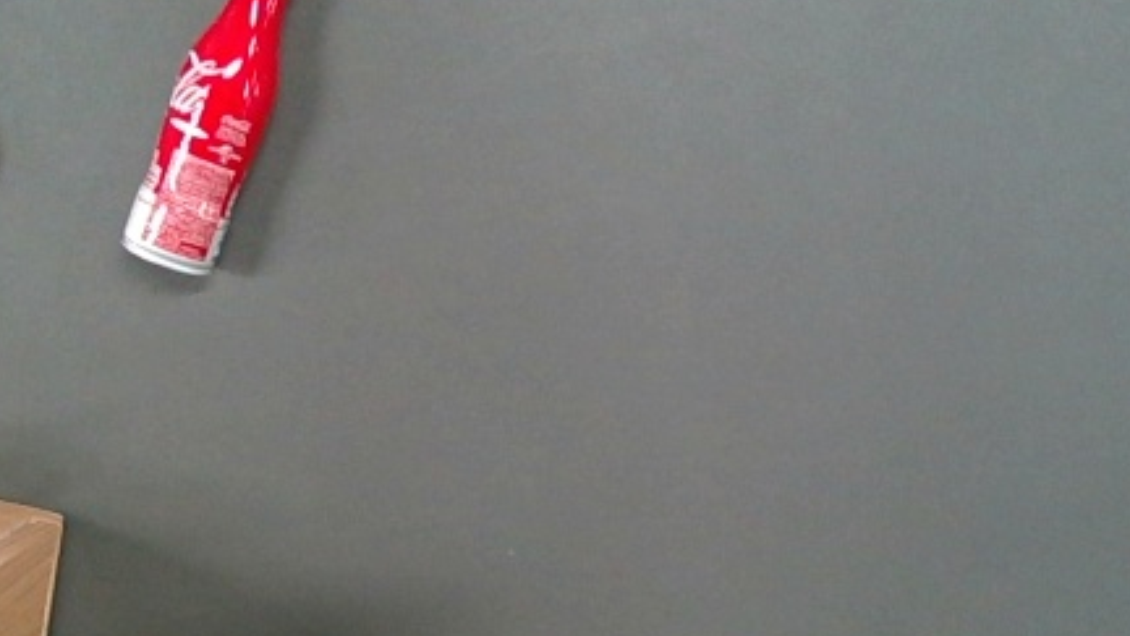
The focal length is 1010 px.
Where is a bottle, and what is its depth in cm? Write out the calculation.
Pixel: (221, 100)
Opposite edges: (173, 88), (267, 121)
Size in the image = sqrt((267 - 173)^2 + (121 - 88)^2) = 100 px
Real size: about 5.3 cm
Depth = focal length * real size / size in the image = 1010 * 5.3 / 100 = 53.5 cm
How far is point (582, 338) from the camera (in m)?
0.632
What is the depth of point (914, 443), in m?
0.654
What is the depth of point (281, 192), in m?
0.609
